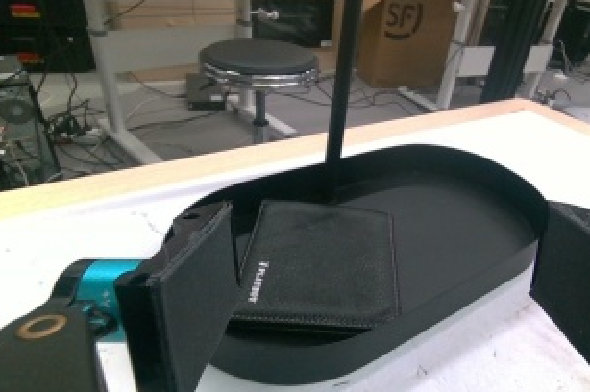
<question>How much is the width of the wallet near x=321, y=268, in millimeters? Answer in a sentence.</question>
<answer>The breadth of the wallet near x=321, y=268 is about 92 mm.</answer>
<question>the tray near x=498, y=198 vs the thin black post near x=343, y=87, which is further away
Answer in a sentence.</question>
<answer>Seen from the camera, of the tray near x=498, y=198 and the thin black post near x=343, y=87 the further one is the tray.</answer>
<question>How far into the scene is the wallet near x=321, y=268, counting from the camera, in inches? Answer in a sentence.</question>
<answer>The wallet near x=321, y=268 is at a depth of 10 in.</answer>
